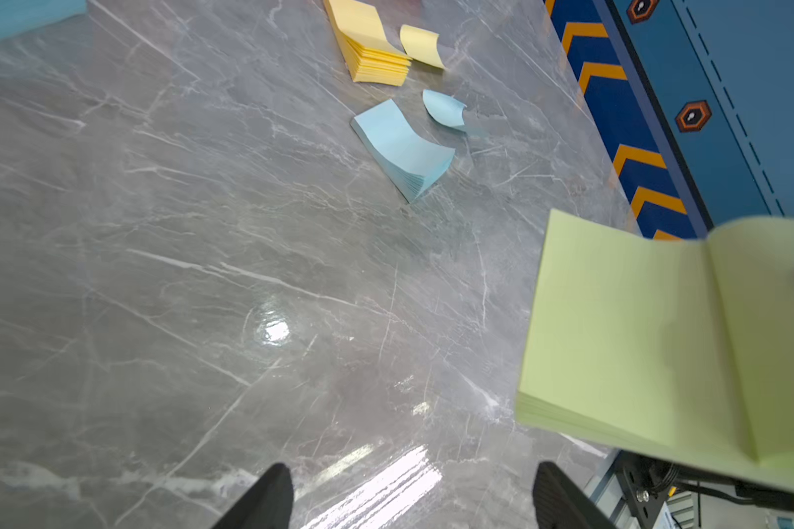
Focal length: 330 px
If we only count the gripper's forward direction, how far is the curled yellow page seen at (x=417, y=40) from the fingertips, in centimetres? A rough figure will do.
36 cm along the approach axis.
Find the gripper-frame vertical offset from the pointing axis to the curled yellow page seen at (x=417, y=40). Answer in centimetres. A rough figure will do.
Move the gripper 15 cm up.
